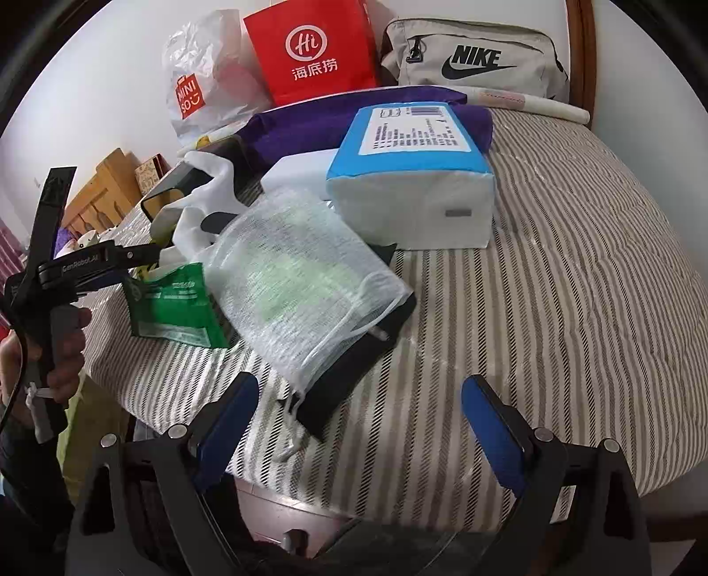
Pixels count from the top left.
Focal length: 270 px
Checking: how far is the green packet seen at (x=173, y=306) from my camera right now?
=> Roughly 0.150 m.
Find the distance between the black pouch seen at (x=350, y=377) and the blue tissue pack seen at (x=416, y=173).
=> Roughly 0.106 m.
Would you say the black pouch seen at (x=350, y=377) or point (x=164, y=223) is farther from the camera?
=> Point (x=164, y=223).
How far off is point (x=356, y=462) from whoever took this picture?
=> Roughly 0.106 m.
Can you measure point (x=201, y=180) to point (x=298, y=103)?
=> Roughly 0.301 m.
